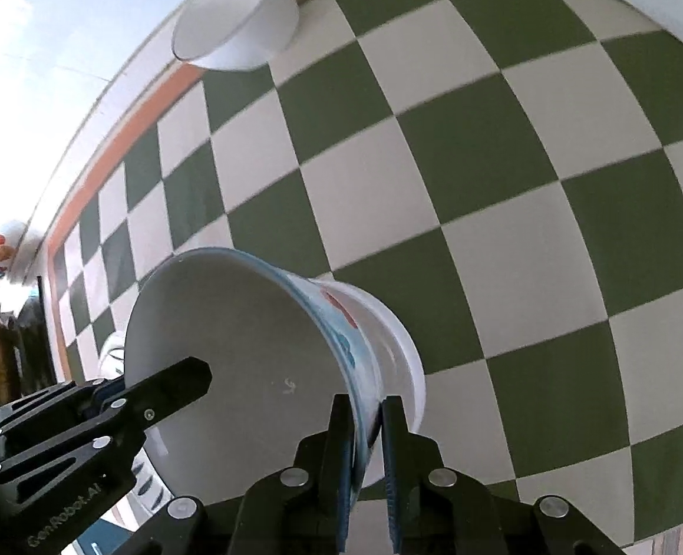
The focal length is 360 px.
Input: How do the spot at (x=473, y=331) and the spot at (x=329, y=468) compare, which is closer to the camera? Format: JSON
Output: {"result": "spot at (x=329, y=468)"}
Input: How far off is the spot at (x=185, y=231) from whoever took this picture, in cm? Format: JSON
Output: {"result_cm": 31.2}
Input: Give me the range from the camera to the spot at (x=587, y=453). (in cm) Format: JSON
Output: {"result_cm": 15.8}
Input: Which of the spot at (x=170, y=191) and the spot at (x=525, y=223) is at the greater distance from the camera? Format: JSON
Output: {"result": "spot at (x=170, y=191)"}
Input: I'd like the distance from the camera to the spot at (x=564, y=401). (in cm) Format: JSON
Output: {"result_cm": 16.8}
Input: How long would a straight line from the spot at (x=185, y=231) to the spot at (x=525, y=223) be, in cm? Format: JSON
Output: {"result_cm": 27.6}
